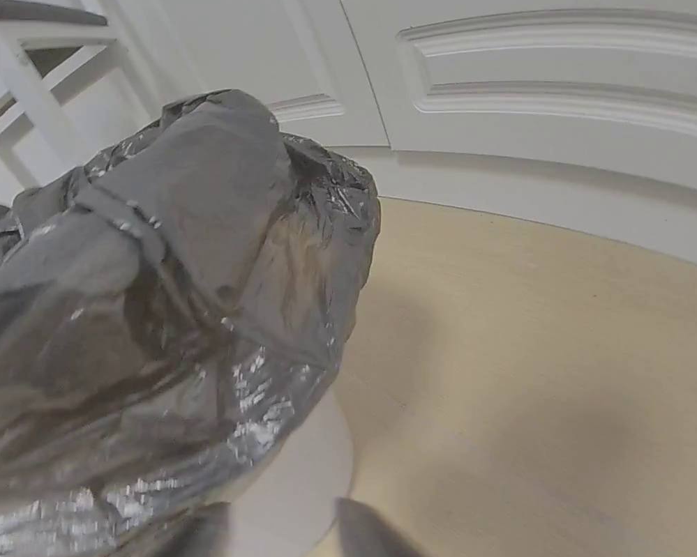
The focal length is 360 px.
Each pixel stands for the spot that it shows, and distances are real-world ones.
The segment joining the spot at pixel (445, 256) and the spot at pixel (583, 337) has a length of 6.5 inches.
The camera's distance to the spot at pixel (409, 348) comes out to 12.7 inches.
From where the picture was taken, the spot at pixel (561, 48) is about 9.8 inches away.
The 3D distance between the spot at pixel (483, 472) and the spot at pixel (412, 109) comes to 13.8 inches.
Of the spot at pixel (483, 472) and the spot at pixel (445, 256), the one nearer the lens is the spot at pixel (483, 472).
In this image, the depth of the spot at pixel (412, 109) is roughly 15.0 inches.
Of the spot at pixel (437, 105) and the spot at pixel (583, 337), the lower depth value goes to the spot at pixel (583, 337).
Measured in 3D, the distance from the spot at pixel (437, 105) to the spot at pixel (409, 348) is 9.7 inches.
